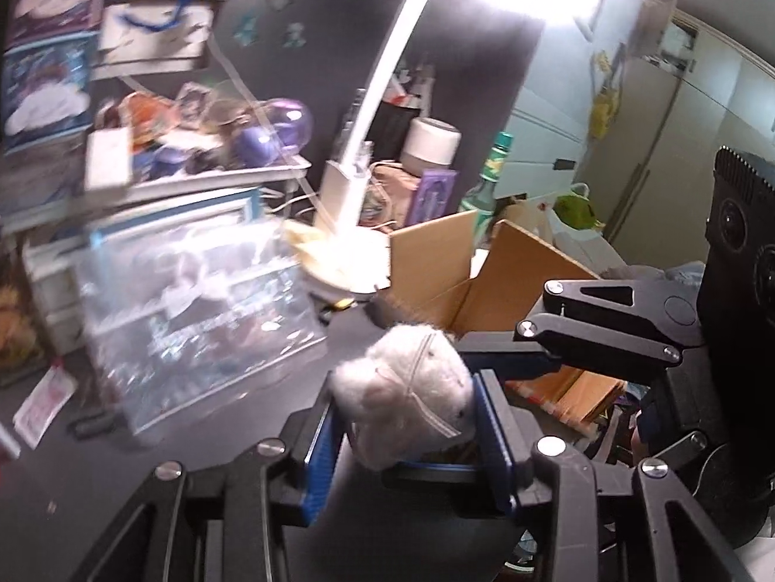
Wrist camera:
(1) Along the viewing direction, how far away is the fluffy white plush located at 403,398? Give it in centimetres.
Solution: Seen from the camera, the fluffy white plush located at 403,398 lies at a depth of 10 centimetres.
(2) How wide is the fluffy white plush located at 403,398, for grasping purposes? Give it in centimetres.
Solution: Edge to edge, the fluffy white plush located at 403,398 spans 4 centimetres.
